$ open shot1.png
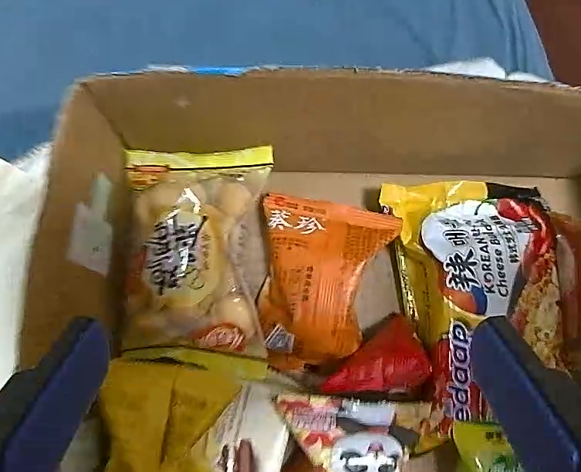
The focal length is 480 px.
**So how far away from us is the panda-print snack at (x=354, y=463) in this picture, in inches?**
around 8.3 inches

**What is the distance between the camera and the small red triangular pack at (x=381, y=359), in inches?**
around 9.5 inches

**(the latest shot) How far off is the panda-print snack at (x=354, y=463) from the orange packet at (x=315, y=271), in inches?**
around 4.1 inches

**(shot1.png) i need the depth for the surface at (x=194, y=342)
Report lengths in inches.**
around 9.7 inches

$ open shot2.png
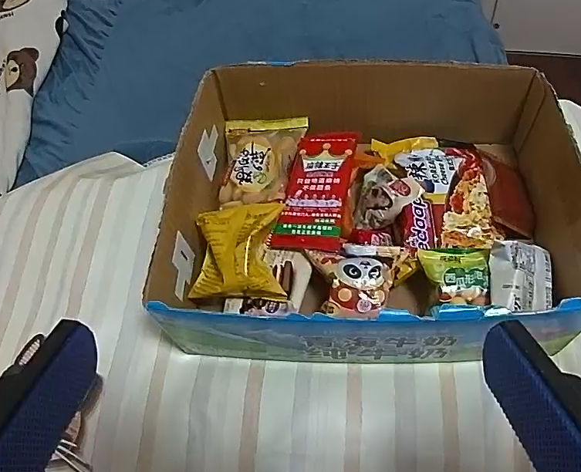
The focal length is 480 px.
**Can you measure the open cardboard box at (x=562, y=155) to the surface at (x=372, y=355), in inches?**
around 9.4 inches

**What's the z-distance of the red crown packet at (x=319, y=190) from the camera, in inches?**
around 16.4 inches

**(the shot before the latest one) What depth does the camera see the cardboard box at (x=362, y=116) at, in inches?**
around 9.1 inches

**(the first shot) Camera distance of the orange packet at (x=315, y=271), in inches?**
around 9.9 inches

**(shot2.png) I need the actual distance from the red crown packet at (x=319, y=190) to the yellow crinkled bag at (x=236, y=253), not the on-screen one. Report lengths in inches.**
around 3.9 inches

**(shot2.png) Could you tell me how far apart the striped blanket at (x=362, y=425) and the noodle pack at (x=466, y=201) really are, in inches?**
around 8.4 inches

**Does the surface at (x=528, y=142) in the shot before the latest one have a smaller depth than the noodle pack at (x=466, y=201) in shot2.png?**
yes

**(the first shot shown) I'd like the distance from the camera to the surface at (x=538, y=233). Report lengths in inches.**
around 10.1 inches

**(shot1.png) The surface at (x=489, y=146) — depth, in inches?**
around 10.1 inches

